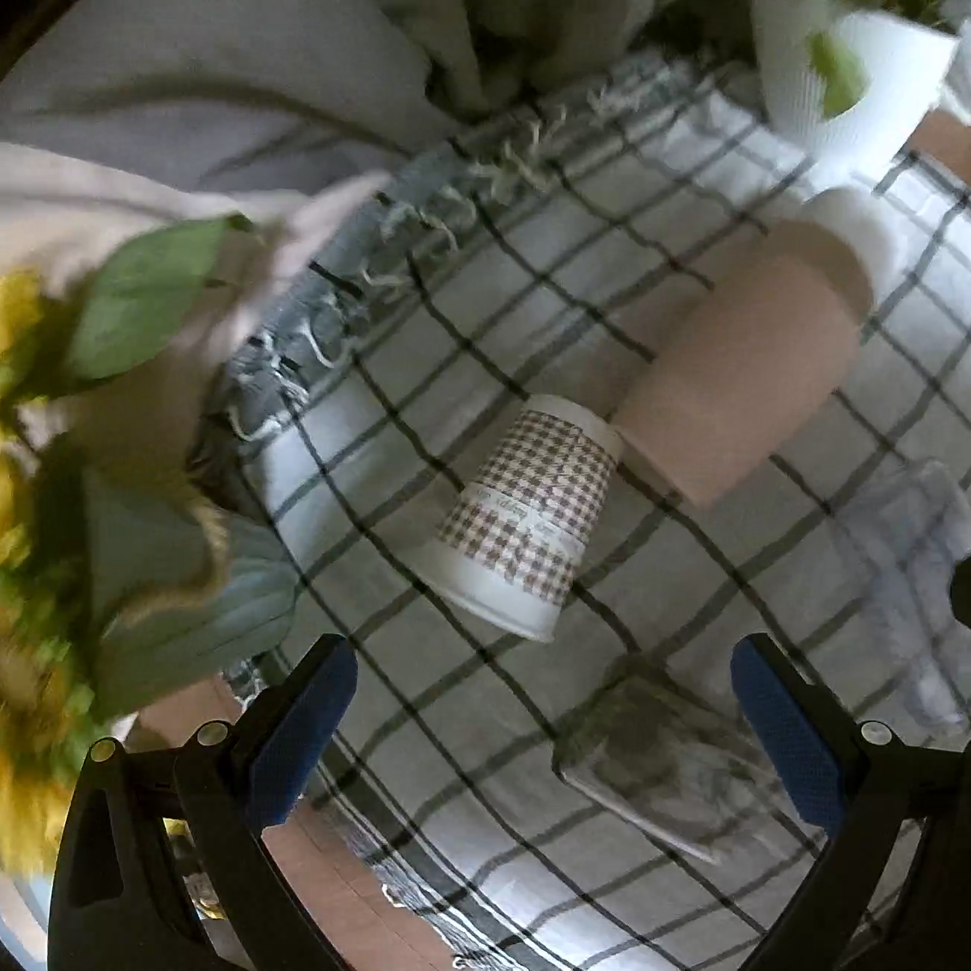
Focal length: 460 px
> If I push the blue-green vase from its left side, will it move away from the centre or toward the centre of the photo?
Toward the centre
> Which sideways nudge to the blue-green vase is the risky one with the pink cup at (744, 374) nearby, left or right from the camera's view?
Right
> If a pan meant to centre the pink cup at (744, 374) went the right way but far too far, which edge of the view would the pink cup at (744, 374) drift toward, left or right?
Left
